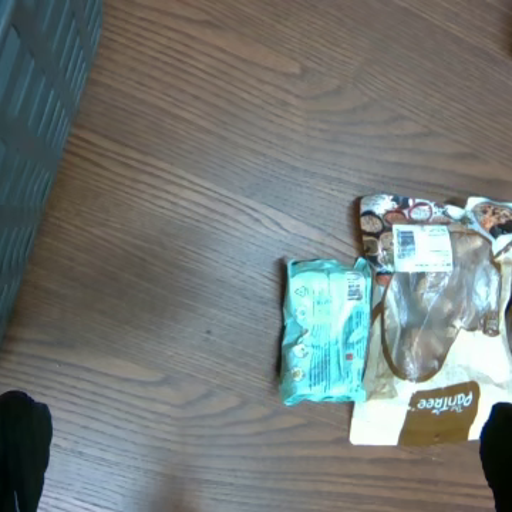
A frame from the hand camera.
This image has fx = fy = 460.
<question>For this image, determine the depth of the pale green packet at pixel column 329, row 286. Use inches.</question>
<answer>15.0in</answer>
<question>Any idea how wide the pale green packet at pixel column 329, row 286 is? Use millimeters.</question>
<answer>69mm</answer>
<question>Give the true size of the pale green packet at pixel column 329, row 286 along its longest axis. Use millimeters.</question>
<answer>114mm</answer>
